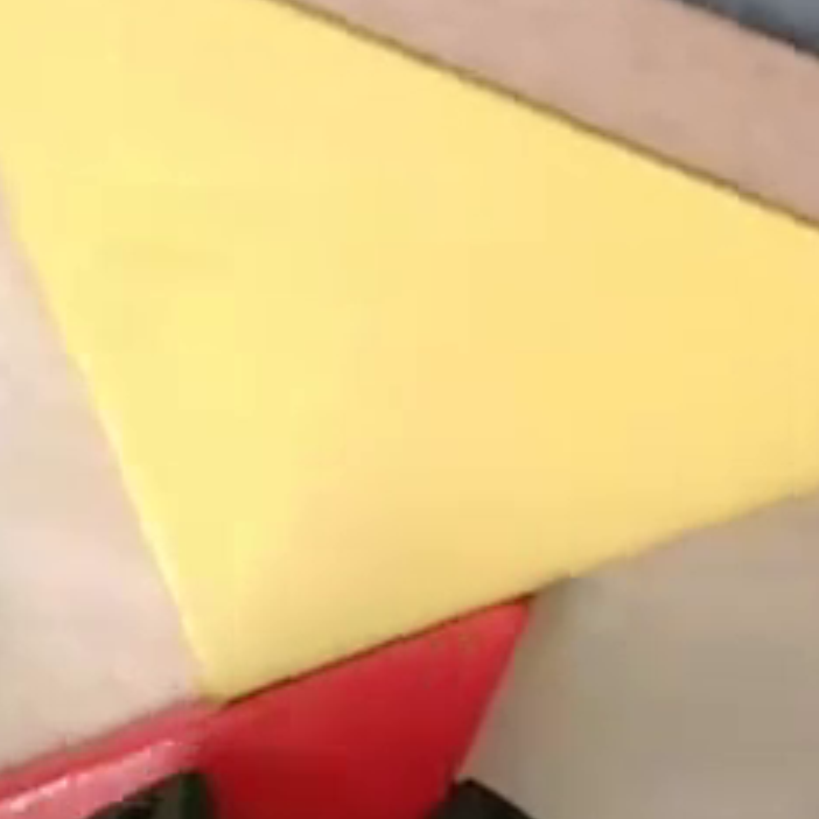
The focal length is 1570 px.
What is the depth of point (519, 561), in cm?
12.5
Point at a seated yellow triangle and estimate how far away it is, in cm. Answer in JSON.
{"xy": [425, 351], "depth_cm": 12.3}
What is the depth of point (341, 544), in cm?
12.7
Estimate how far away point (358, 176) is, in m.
0.12
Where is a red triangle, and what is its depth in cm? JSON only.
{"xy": [327, 768], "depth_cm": 13.0}
